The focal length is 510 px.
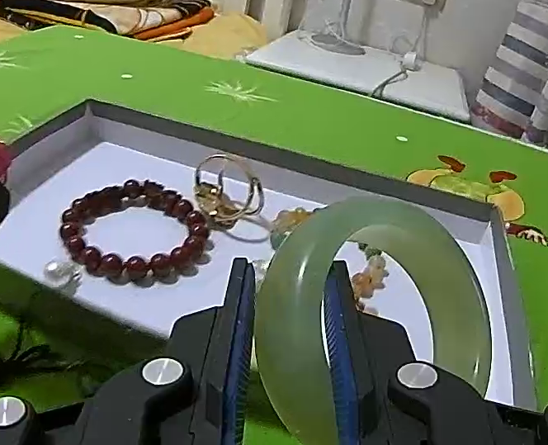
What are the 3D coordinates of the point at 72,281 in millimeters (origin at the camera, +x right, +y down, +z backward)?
(-96, 31, -231)

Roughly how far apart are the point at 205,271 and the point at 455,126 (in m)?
0.35

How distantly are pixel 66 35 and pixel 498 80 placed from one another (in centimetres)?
92.9

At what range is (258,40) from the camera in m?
1.29

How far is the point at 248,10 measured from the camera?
142.7 centimetres

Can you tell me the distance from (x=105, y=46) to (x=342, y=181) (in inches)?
14.51

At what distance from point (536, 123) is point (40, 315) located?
95.7 centimetres

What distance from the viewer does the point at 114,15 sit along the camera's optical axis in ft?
3.53

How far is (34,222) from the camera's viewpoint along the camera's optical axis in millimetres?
265

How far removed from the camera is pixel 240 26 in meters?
1.31

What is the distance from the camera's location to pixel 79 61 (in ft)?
1.60

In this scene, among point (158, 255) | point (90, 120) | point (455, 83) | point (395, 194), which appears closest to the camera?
point (158, 255)

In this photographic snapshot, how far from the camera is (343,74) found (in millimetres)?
1131

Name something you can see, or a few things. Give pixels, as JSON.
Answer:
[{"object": "black cord", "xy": [2, 352]}, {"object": "dark red bead bracelet", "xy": [134, 234]}, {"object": "pale green jade bangle", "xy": [375, 307]}]

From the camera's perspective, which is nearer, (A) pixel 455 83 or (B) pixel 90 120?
(B) pixel 90 120

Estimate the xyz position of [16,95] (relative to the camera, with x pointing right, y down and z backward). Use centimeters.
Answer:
(-22.7, -10.5, -39.7)

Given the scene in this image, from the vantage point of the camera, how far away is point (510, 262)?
0.844ft

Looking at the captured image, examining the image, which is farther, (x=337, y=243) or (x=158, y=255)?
(x=158, y=255)
